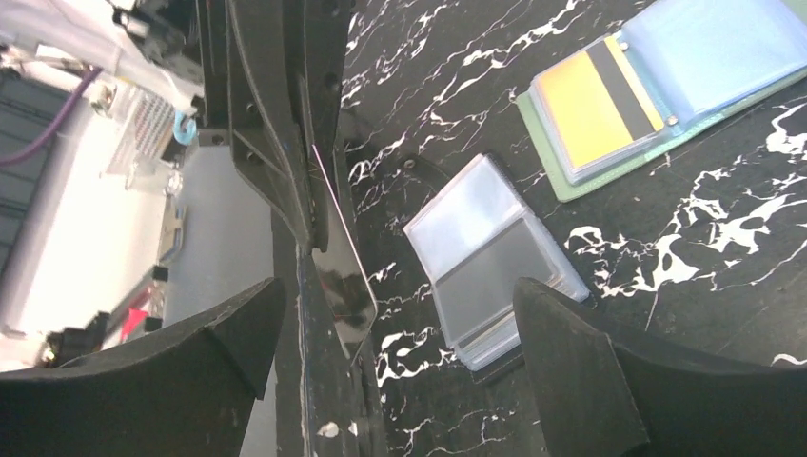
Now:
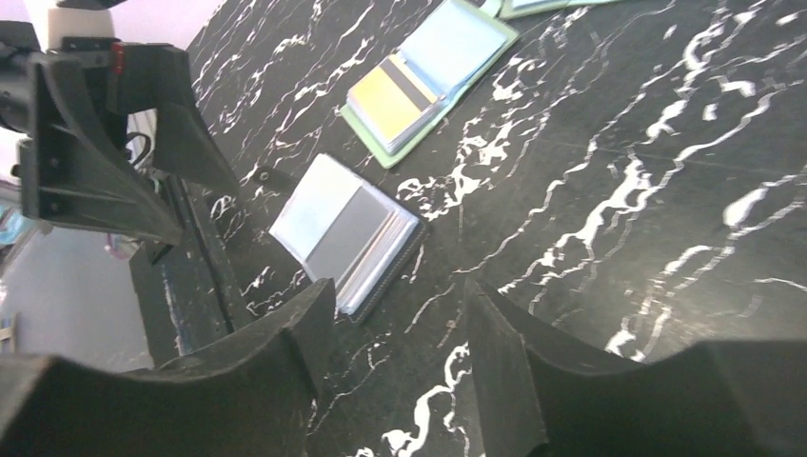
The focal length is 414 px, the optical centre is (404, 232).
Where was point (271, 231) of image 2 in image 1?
[406, 229]
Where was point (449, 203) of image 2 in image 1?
[640, 284]
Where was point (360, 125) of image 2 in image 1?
[538, 126]
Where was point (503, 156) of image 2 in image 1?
[752, 248]
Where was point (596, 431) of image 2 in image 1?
on the gripper
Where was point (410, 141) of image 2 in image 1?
[605, 173]
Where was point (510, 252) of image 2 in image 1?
hidden
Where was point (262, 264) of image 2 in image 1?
[389, 256]
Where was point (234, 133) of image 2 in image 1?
[388, 88]
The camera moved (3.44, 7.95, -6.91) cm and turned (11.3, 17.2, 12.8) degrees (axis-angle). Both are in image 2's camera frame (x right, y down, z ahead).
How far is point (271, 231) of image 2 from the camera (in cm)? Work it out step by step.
Match in image 1: (406, 229)
Lens distortion: small
Corrected for the turn = (406, 229) rotated by (-11.3, -17.2, -12.8) degrees = (286, 327)
Disparity in y = 327 − 231 = 96 px
Pixels from centre = 327 − 232 = 95 px
Depth = (focal length × move down − pixels from centre × move ahead) / disparity = (414 × 7.95 − 95 × (-6.91)) / 96 = (3291.3 − (-656.45)) / 96 = 3947.75 / 96 = 41.1 cm
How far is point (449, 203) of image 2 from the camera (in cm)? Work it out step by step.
Match in image 1: (640, 284)
Lens distortion: small
Corrected for the turn = (640, 284) rotated by (-11.3, -17.2, -12.8) degrees = (514, 322)
Disparity in y = 322 − 203 = 119 px
Pixels from centre = 322 − 232 = 90 px
Depth = (focal length × move down − pixels from centre × move ahead) / disparity = (414 × 7.95 − 90 × (-6.91)) / 119 = (3291.3 − (-621.9)) / 119 = 3913.2 / 119 = 32.9 cm
